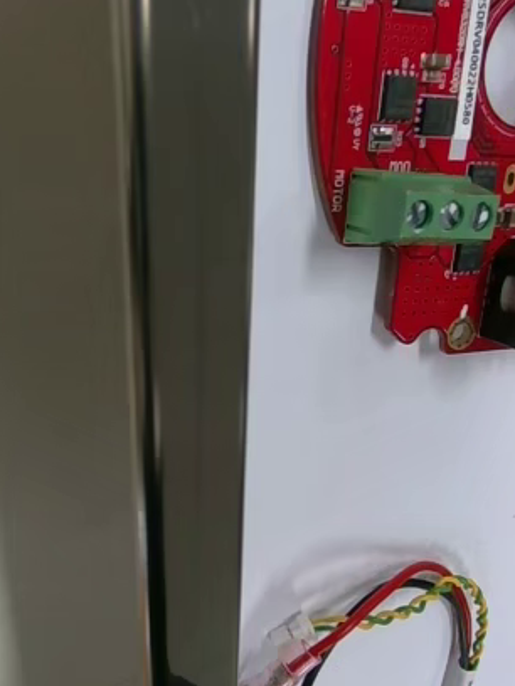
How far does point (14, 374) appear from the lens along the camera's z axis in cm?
9.6

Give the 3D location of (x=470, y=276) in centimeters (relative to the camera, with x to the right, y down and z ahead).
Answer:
(4.4, -1.3, 14.4)

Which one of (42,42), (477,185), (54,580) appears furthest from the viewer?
(477,185)

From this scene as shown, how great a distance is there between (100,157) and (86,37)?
15 millimetres

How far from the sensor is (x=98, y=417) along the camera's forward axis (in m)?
0.11

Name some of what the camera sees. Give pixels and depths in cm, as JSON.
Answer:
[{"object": "circuit board", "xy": [465, 84], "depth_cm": 12.8}]

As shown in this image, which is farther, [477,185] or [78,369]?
[477,185]

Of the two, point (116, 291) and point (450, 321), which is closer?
point (116, 291)

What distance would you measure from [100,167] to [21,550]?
63 mm

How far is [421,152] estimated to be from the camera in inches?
5.03

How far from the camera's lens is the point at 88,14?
8.9 cm

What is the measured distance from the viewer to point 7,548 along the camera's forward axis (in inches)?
4.09

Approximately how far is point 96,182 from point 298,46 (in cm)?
4.1

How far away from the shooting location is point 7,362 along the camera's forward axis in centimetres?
9.5

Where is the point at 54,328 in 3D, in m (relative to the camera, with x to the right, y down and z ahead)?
(-0.030, -0.002, 0.097)

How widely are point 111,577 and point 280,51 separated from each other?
0.09m

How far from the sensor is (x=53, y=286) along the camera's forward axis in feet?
0.31

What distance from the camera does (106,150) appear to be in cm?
9.5
